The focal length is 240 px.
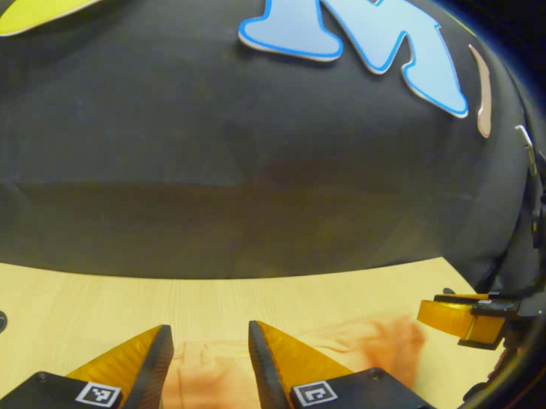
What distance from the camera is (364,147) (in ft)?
1.12

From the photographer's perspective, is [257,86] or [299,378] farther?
[257,86]

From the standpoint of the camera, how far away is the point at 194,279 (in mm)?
364

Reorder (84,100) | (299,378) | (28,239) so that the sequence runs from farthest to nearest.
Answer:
(28,239), (84,100), (299,378)

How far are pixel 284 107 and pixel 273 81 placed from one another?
40 mm

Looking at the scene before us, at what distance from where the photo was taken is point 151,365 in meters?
0.07

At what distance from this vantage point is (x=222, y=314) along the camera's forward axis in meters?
0.32

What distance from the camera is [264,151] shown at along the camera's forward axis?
0.30m

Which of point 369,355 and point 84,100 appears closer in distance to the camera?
point 84,100

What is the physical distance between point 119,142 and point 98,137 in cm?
2.9

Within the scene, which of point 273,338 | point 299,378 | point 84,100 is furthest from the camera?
point 84,100

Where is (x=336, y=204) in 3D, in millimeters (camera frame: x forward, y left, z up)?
(372, -102, 2)

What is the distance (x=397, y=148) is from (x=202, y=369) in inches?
18.46

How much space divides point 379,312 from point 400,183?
0.27 meters

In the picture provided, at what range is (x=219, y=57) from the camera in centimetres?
22.3

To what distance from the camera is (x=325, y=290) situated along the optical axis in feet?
1.36

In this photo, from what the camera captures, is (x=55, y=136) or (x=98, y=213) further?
(x=98, y=213)

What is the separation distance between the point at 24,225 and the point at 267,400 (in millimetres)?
413

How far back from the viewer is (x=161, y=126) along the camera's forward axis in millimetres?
240

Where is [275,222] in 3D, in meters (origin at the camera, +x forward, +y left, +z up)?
(0.351, -0.005, -0.029)

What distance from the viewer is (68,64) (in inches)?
6.22

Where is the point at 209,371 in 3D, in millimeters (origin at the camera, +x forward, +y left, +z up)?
(218, 63, -232)

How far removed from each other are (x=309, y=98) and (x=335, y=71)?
0.06 meters
